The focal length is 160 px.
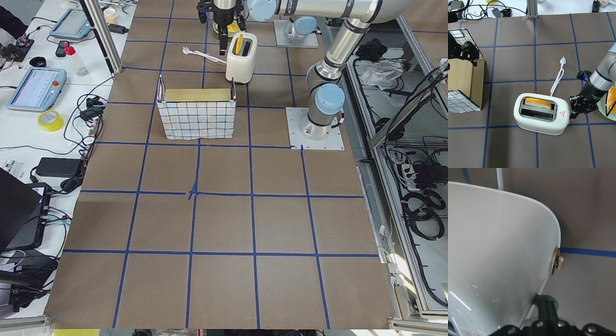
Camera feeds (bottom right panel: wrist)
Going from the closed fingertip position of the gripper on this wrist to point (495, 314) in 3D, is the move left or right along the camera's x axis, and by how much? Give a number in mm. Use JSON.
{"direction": "left", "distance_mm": 41}

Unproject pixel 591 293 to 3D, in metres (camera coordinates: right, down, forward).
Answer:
(0.103, 0.071, 0.282)

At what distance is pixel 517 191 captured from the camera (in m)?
0.226

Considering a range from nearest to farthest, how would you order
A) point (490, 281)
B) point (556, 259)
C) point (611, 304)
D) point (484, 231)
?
point (490, 281), point (484, 231), point (556, 259), point (611, 304)

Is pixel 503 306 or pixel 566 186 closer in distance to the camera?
pixel 503 306

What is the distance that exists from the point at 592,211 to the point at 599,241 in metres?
0.044

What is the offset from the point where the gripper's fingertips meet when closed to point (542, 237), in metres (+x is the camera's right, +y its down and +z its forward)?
(-0.002, -0.073, 0.012)

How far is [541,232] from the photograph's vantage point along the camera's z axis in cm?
17.2

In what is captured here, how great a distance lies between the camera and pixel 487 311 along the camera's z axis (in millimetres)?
117

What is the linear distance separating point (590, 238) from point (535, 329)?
0.157 metres

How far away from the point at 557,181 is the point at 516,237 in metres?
0.100

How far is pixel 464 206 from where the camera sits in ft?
0.565

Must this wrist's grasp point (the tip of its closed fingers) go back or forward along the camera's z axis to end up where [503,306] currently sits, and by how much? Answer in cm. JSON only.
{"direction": "back", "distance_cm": 3.3}

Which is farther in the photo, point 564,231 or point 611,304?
point 611,304

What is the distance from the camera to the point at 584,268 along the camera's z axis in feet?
0.845

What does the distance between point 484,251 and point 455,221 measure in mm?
50

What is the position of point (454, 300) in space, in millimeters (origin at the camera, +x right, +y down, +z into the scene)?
(-53, 33, 112)

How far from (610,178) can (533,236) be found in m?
0.107

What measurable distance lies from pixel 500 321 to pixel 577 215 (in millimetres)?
158

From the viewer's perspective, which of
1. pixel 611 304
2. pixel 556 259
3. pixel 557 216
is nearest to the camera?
pixel 556 259

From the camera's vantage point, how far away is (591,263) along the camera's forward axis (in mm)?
247

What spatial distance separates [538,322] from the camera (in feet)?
0.374

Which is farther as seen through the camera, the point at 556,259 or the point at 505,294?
the point at 556,259

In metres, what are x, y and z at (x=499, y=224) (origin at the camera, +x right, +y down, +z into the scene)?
(-0.031, -0.025, 0.153)

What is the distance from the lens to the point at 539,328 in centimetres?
10.8

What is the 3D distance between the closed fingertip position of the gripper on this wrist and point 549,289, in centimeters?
16.0

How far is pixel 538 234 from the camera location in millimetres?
167
